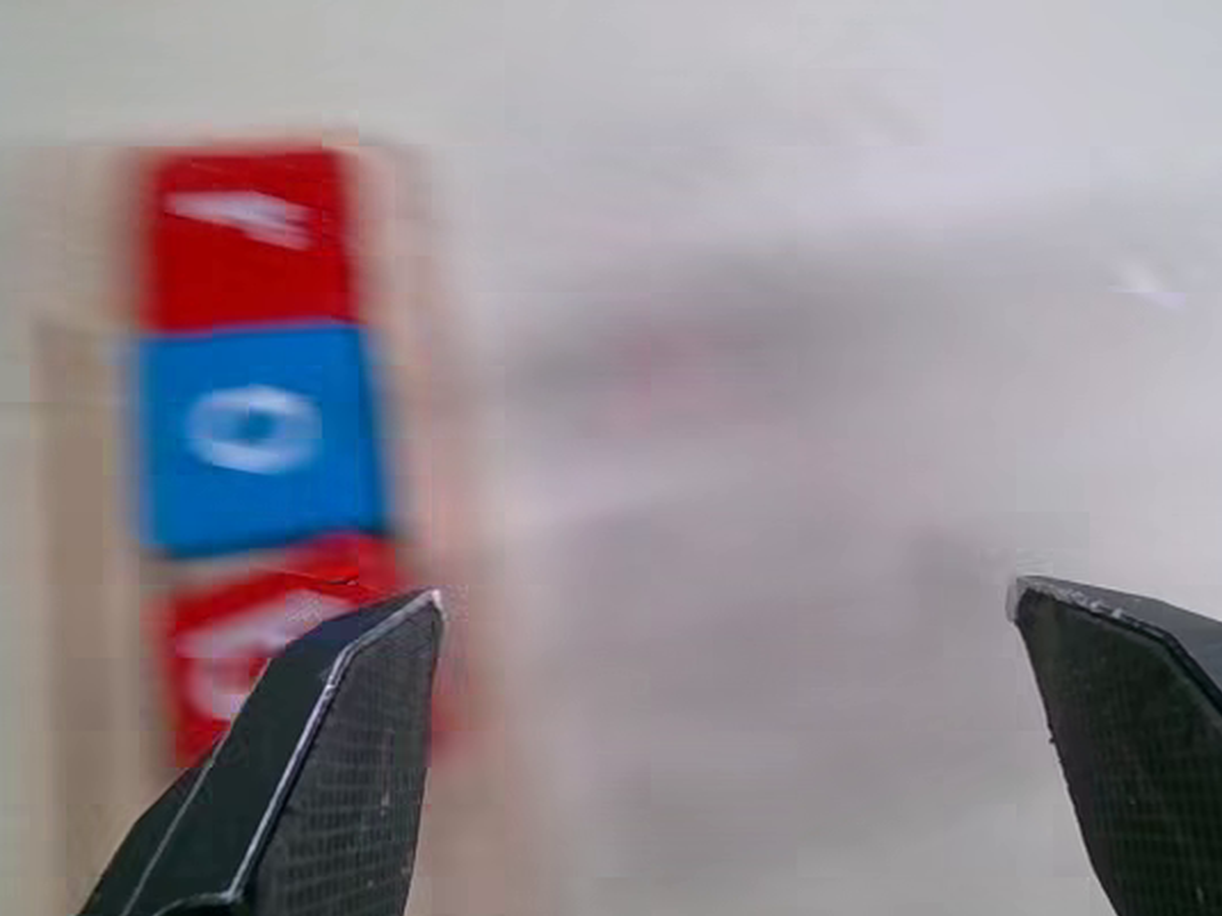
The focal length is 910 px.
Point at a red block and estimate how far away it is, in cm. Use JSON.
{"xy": [247, 229], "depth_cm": 13.3}
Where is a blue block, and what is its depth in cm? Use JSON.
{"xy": [256, 435], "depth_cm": 12.4}
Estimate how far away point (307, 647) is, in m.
0.077
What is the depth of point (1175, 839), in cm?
7.2
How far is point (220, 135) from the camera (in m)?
0.144
